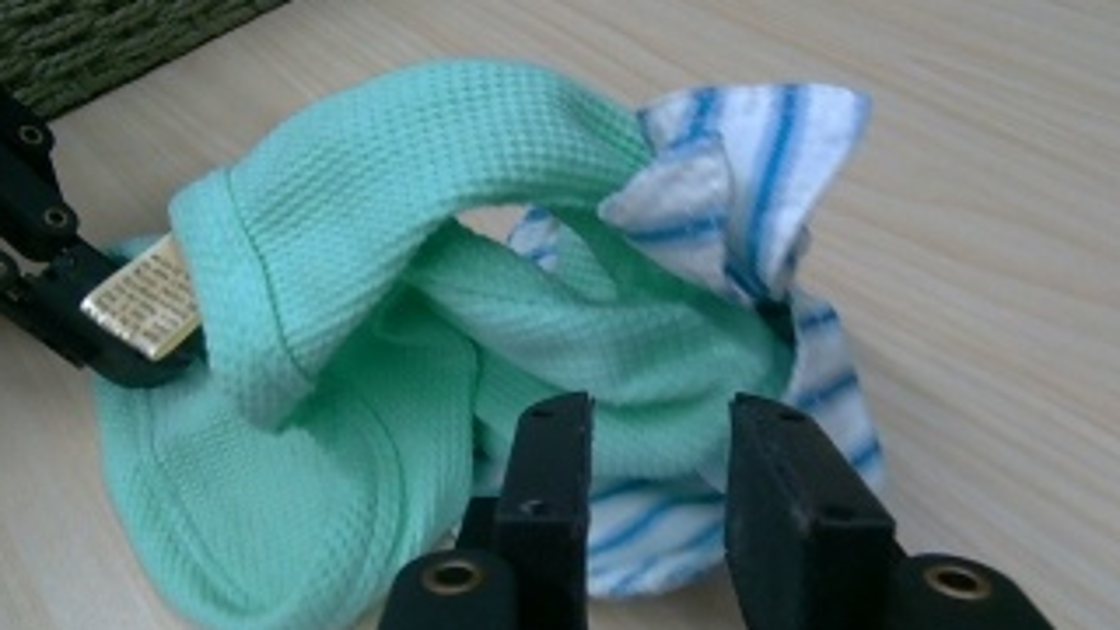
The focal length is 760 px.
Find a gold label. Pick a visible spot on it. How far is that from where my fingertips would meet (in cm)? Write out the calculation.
Where the fingertips would meet: pixel (643, 443), depth ~ 11.2 cm
Gold label: pixel (145, 302), depth ~ 20.5 cm
Forward = object depth - fingertip depth = 20.5 - 11.2 = 9.3 cm
Right of the fingertips ~ -12.7 cm
Down from the fingertips ~ -3.2 cm
Straight-line distance = sqrt(forward**2 + right**2 + down**2) = sqrt(9.3**2 + (-12.7)**2 + (-3.2)**2) = 16.1 cm
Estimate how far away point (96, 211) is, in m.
0.269
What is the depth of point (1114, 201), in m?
0.225
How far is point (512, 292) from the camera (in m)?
0.146
